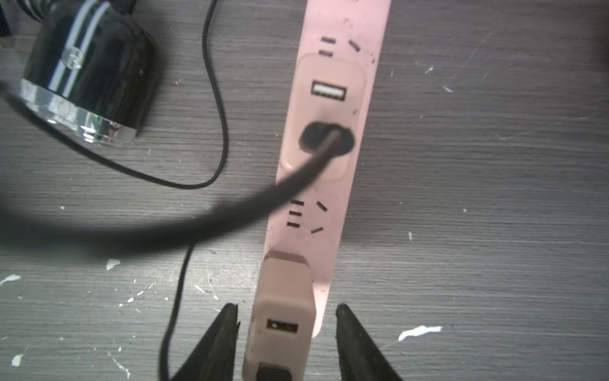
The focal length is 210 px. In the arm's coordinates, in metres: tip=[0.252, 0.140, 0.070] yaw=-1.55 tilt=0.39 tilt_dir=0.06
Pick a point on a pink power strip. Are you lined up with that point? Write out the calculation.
Pink power strip: pixel (343, 28)
Going straight down, the gripper lands at: (295, 313)
Gap right in the picture ≈ 0.026 m
Gap up in the picture ≈ 0.130 m
Picture right, in the arm's axes = (cos(yaw), sin(yaw)) = (cos(-1.55), sin(-1.55)) = (0.021, -1.000)
Picture up, in the arm's axes = (-sin(yaw), cos(yaw)) = (1.000, 0.021)
Move = gap right · picture right + gap up · picture up = 0.026 · (0.021, -1.000) + 0.130 · (1.000, 0.021) = (0.131, -0.023) m
New position = tip + move = (0.252, 0.140) + (0.131, -0.023) = (0.383, 0.117) m
Distance to move = √(0.131² + (-0.023)²) = 0.133 m
Lined up (within 0.02 m)? 0.133 ≥ 0.02, so no
